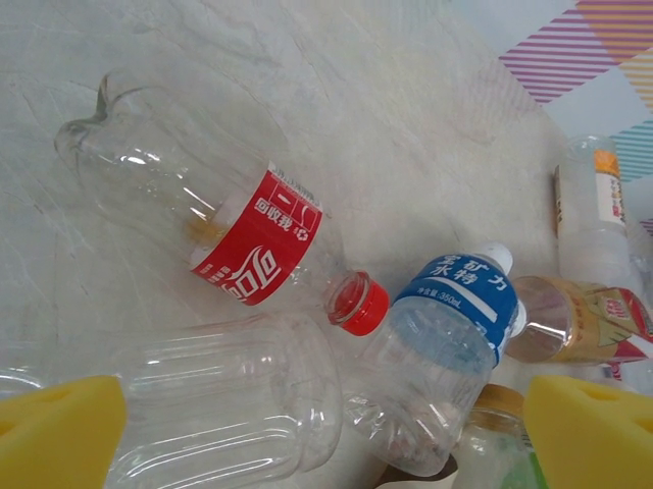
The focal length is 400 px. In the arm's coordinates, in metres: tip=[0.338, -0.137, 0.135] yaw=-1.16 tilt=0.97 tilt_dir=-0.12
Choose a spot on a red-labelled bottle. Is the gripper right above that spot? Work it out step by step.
Red-labelled bottle: pixel (250, 250)
Going straight down, the gripper lands at: (173, 392)
Error right in the image ≈ 0.007 m
Error up in the image ≈ 0.054 m
Image right, in the arm's axes = (cos(yaw), sin(yaw)) = (cos(-1.16), sin(-1.16)) = (0.399, -0.917)
Image up, in the arm's axes = (-sin(yaw), cos(yaw)) = (0.917, 0.399)
Move = error right × image right + error up × image up = 0.007 × (0.399, -0.917) + 0.054 × (0.917, 0.399) = (0.052, 0.015) m
Goal = tip + move = (0.338, -0.137) + (0.052, 0.015) = (0.390, -0.122) m
Distance to move = √(0.052² + 0.015²) = 0.054 m
Lined up (within 0.02 m)? 0.054 ≥ 0.02, so no
